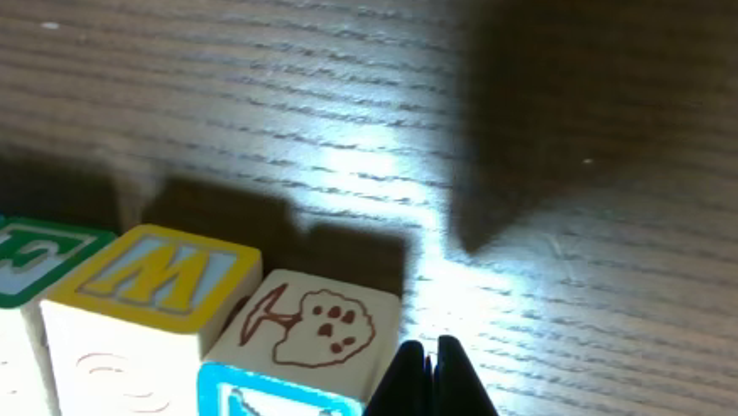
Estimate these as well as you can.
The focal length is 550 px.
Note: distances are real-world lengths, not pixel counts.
Query: Any idea how far pixel (x=250, y=193) is from pixel (x=93, y=171)?
Result: 3.6 centimetres
Query: If I'm looking through this camera, how far away is pixel (x=426, y=51)?
Result: 9.4 centimetres
Query: how far is pixel (x=308, y=335) from pixel (x=426, y=51) in real life
Result: 5.5 centimetres
Query: Range to pixel (x=93, y=171)?
Result: 12.4 centimetres
